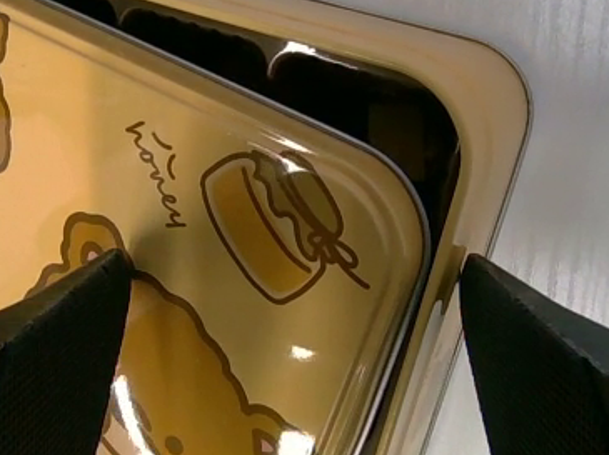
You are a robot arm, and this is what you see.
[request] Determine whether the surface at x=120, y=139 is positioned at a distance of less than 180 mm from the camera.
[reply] yes
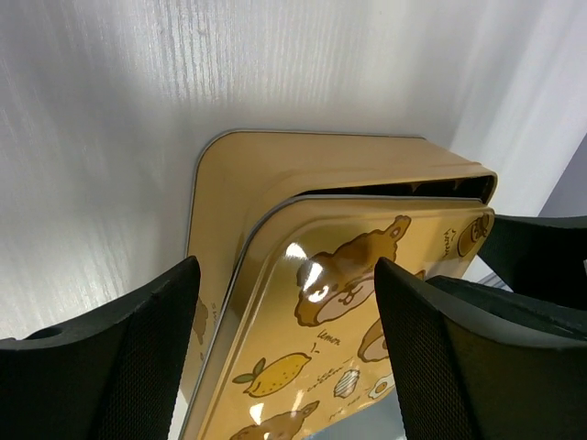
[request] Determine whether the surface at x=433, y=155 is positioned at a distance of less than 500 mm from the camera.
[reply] yes
